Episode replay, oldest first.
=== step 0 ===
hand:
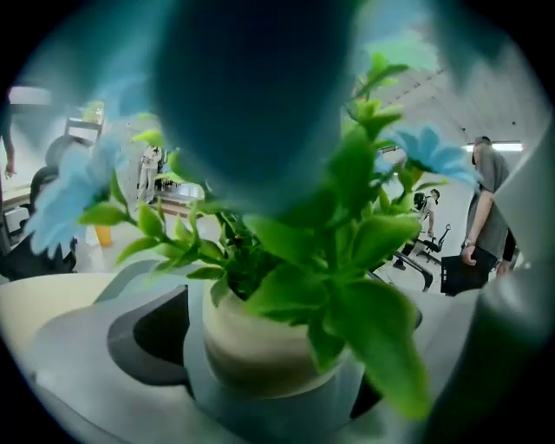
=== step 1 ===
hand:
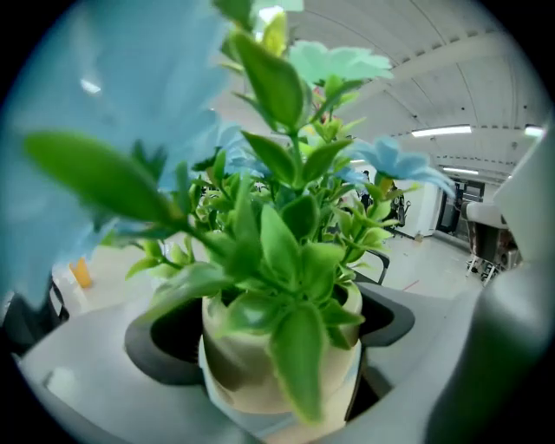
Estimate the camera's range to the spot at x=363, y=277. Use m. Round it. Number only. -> 0.8
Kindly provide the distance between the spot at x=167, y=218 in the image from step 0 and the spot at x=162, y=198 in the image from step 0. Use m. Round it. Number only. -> 1.1
